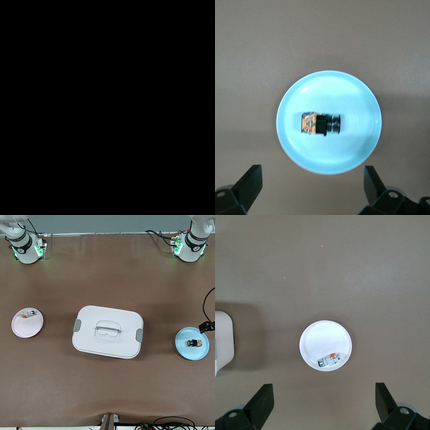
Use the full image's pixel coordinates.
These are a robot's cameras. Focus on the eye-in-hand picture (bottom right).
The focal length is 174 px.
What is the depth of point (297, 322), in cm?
62.0
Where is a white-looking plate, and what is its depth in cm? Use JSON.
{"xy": [322, 338], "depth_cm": 61.5}
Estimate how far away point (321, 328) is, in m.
0.609
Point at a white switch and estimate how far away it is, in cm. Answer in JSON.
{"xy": [329, 359], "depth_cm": 59.9}
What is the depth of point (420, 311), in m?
0.597
